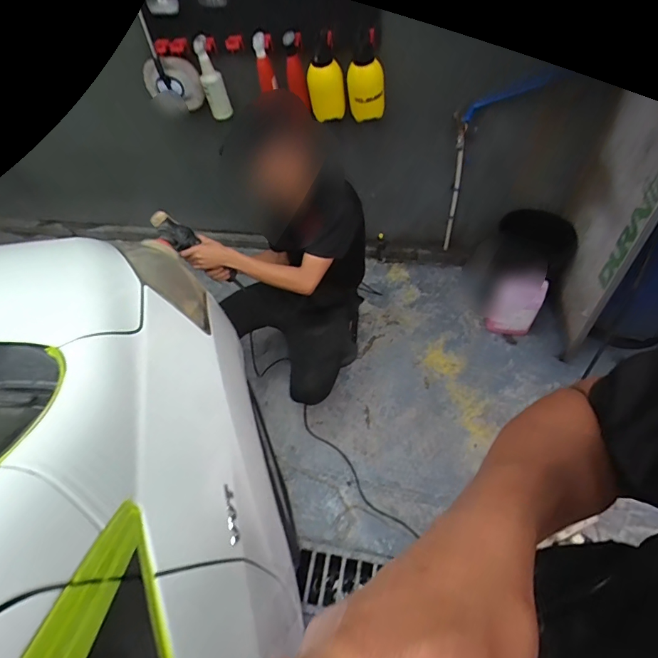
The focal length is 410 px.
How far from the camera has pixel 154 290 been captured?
85.8 cm

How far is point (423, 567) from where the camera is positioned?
17.7cm

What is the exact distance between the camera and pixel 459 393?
1.72 metres

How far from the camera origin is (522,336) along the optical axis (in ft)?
5.90

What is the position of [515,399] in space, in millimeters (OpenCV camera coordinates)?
(761, 286, 1687)

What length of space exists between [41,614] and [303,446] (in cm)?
139.1

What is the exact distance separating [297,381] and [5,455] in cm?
112.3

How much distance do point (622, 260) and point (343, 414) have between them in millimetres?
1101

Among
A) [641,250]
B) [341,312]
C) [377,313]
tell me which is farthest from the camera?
[377,313]

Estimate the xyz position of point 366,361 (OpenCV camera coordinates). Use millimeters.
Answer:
(169, 147, 1876)

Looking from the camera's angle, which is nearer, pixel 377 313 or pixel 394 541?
pixel 394 541

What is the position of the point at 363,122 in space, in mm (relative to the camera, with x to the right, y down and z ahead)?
(132, -793, 1588)

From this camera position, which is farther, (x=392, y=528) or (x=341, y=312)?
(x=341, y=312)

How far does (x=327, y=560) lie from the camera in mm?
1439

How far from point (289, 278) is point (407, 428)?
794mm

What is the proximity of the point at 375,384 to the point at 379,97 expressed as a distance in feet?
3.66

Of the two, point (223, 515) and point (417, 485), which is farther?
point (417, 485)

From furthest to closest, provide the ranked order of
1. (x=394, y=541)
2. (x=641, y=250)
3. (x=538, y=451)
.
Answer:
1. (x=394, y=541)
2. (x=641, y=250)
3. (x=538, y=451)

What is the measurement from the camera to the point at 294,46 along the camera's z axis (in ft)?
4.77

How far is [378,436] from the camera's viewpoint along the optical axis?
165.7 cm

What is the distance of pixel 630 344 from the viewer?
162.6 cm

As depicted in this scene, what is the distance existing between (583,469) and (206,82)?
1786 mm

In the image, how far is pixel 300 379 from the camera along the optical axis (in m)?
1.50
